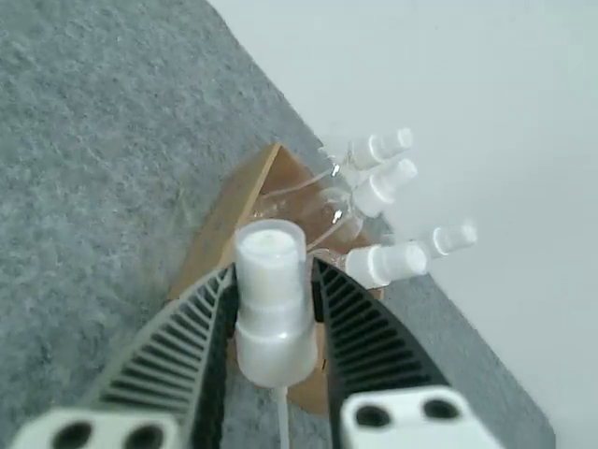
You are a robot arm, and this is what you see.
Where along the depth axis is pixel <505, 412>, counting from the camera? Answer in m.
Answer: 0.648 m
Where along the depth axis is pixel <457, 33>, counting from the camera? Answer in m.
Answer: 0.433 m
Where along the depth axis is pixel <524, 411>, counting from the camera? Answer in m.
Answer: 0.695 m
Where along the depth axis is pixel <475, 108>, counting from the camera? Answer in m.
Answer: 0.477 m
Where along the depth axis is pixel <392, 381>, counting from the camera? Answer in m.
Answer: 0.086 m
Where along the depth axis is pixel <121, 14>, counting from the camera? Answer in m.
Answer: 0.352 m
